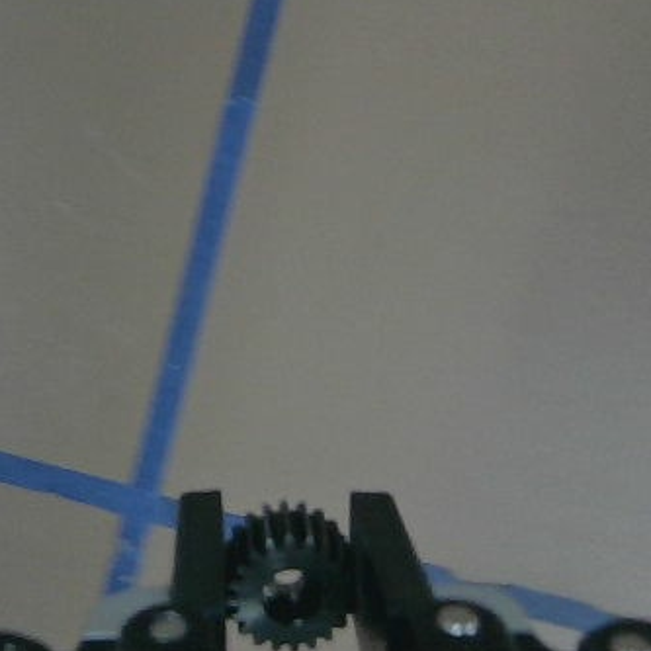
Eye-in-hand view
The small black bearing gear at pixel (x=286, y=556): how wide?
approximately 0.7 inches

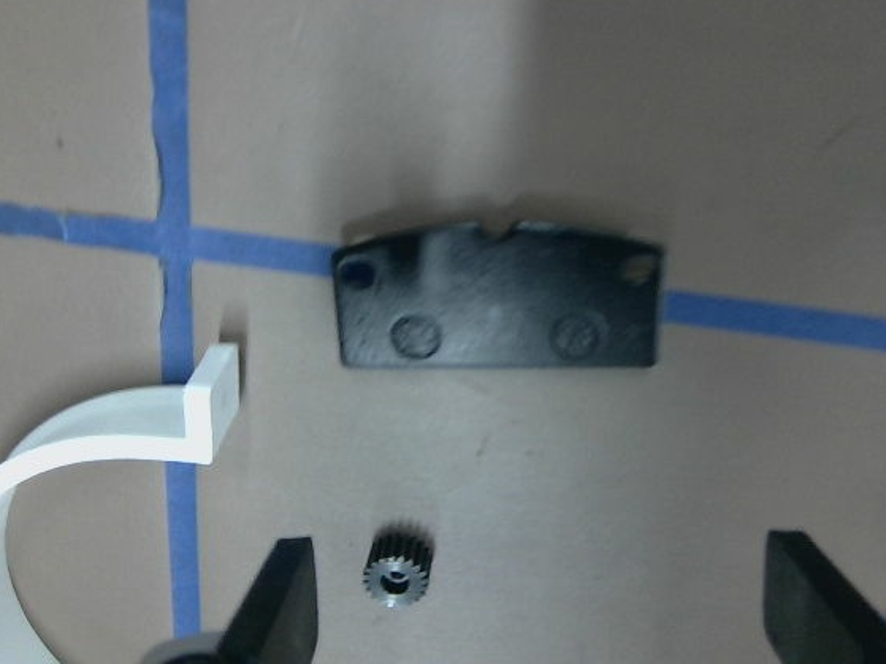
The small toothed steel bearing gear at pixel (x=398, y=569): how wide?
approximately 0.8 inches

